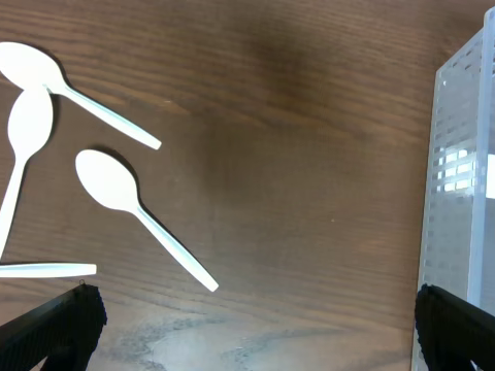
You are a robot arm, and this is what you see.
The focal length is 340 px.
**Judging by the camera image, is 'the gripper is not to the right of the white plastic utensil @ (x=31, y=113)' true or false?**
False

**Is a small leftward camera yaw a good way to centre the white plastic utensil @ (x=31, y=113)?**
Yes

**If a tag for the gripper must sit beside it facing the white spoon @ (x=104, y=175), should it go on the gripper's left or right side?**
Left

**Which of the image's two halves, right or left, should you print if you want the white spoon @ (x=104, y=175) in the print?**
Left

